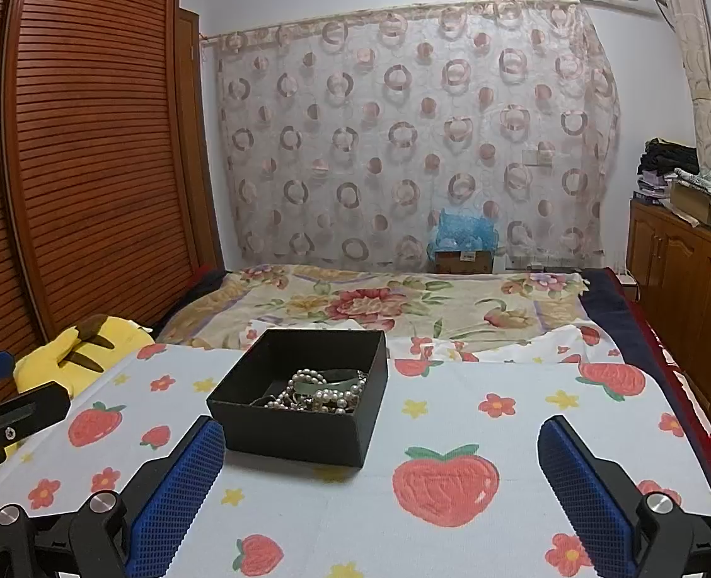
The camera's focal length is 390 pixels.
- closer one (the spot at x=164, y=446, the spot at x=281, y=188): spot at x=164, y=446
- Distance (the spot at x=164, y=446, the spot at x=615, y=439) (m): 0.4
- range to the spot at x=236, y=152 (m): 2.2
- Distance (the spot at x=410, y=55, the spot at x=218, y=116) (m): 1.2
